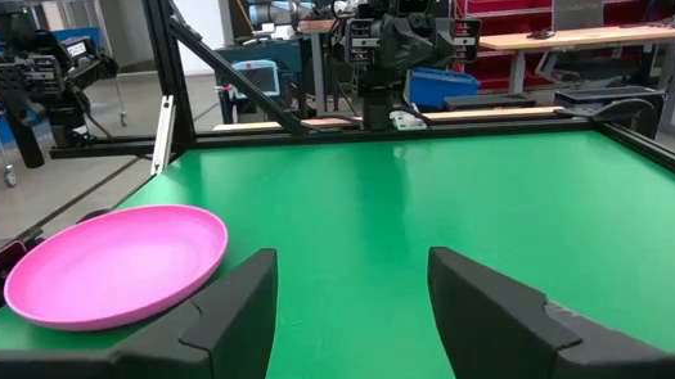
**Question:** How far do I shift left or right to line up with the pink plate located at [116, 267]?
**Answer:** left by 21 cm

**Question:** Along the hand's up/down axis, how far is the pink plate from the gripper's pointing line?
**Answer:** down by 16 cm

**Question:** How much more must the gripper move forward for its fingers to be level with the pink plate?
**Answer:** 26 cm

